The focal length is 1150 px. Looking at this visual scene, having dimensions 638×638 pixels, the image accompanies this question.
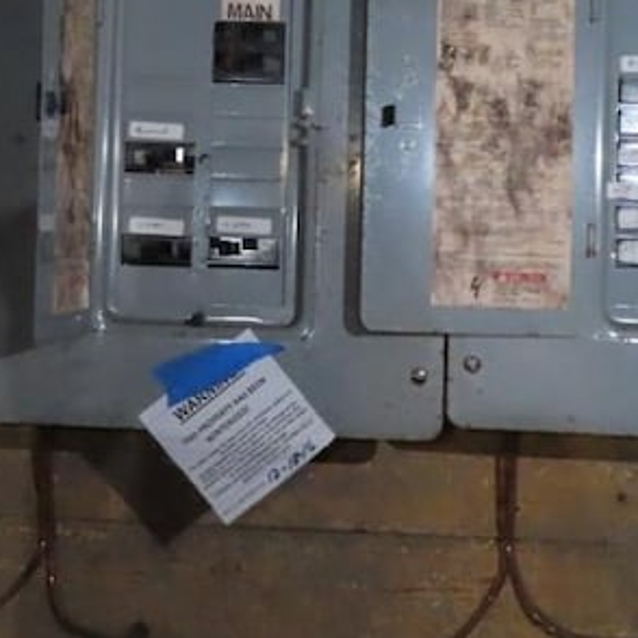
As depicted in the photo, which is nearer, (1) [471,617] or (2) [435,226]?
(2) [435,226]

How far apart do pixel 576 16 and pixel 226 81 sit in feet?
1.14

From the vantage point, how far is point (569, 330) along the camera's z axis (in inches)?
45.7

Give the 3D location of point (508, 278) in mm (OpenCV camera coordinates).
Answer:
(184, -41, 1154)

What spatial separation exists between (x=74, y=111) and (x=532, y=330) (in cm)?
49

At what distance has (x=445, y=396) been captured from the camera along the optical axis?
1.18 m

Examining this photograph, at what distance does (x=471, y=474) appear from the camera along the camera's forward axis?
1.37 meters

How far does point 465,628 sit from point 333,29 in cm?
69

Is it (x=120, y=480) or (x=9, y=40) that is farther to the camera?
(x=120, y=480)

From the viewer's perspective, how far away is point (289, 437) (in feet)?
3.86

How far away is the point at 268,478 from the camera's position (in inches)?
47.8

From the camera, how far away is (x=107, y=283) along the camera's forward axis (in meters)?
1.15

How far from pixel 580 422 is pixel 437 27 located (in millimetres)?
411

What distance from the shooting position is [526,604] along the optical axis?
1370 mm

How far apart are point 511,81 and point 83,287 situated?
1.54 feet

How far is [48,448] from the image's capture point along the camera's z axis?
1.34 m

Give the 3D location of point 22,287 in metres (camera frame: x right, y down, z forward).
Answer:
(-0.30, -0.03, 1.14)

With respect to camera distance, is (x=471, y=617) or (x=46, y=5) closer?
(x=46, y=5)

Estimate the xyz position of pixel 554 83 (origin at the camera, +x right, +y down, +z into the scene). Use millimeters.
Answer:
(230, -231, 1141)

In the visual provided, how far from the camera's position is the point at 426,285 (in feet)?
3.77

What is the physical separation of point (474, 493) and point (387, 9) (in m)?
0.57
